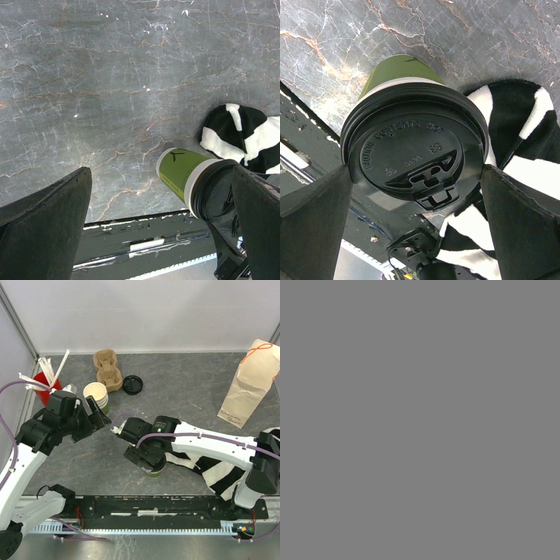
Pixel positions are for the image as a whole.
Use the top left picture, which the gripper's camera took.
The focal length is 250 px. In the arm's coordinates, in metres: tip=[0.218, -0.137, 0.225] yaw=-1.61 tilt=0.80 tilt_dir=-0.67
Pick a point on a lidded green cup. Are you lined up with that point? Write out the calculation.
Lidded green cup: at (178, 170)
Where the gripper would land if lowered straight down: (74, 118)
Offset right in the image ≈ 0.121 m
Offset up in the image ≈ -0.077 m
Image right, in the arm's axes = (cos(yaw), sin(yaw)) = (cos(-1.61), sin(-1.61)) = (-0.039, -0.999)
Image up, in the arm's axes = (-sin(yaw), cos(yaw)) = (0.999, -0.039)
Move = offset right · image right + offset up · image up = 0.121 · (-0.039, -0.999) + (-0.077) · (0.999, -0.039) = (-0.082, -0.118) m
Goal = tip + move = (0.218, -0.137) + (-0.082, -0.118) = (0.136, -0.255) m
Length of the move = √((-0.082)² + (-0.118)²) = 0.144 m
Lined up (within 0.02 m)? 0.144 ≥ 0.02, so no
